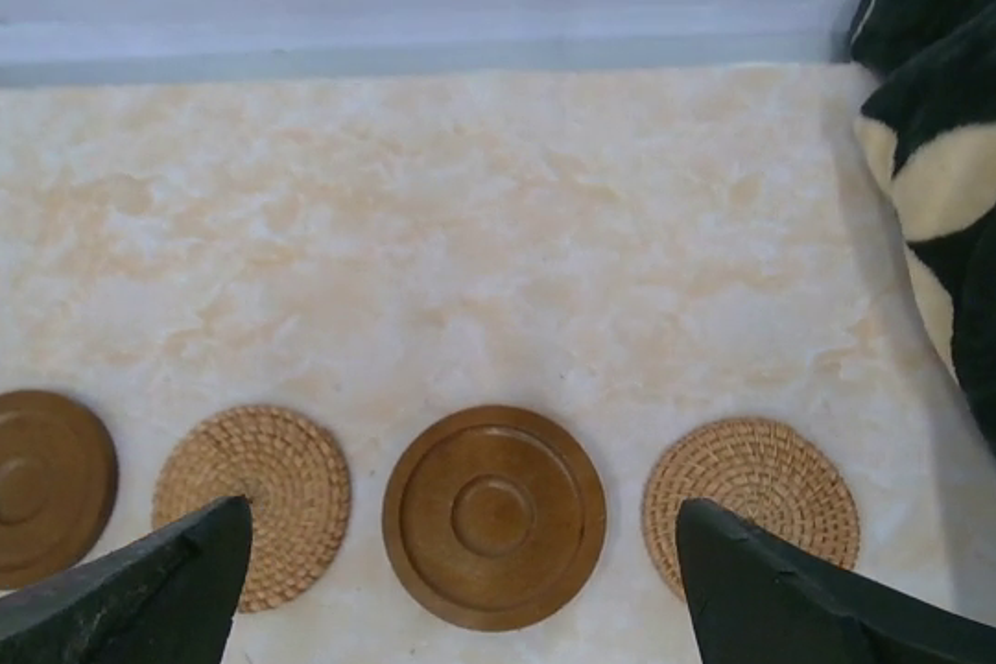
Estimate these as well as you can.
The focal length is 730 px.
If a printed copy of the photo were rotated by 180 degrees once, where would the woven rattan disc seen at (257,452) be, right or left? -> right
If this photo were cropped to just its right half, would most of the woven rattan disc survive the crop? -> no
